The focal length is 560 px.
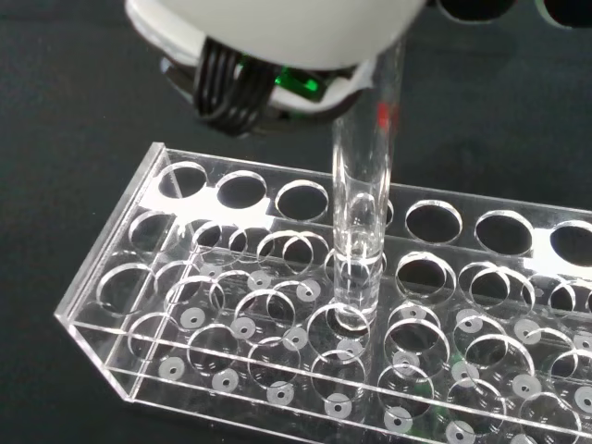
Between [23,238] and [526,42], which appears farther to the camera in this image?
[526,42]

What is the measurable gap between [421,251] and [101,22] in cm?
32.2

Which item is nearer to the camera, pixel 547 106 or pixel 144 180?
pixel 144 180

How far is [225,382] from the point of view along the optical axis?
23.4 cm

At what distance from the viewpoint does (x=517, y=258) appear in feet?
0.619

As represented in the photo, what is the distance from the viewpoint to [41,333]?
26.0cm

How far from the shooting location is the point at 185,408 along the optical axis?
23.4 centimetres

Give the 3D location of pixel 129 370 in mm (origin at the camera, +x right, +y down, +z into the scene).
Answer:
(-65, 57, 218)

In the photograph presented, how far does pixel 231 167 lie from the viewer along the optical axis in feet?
0.727

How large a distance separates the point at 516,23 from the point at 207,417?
0.321 metres

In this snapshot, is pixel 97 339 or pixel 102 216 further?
pixel 102 216

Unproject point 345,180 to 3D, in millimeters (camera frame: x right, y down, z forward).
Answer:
(12, -11, 142)

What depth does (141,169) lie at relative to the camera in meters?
0.218

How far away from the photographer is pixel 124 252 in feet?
0.666

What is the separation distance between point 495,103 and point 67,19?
304 mm

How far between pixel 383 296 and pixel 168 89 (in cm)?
22.7

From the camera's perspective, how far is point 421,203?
0.205 m

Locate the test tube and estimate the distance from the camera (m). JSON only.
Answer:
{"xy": [363, 199], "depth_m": 0.146}
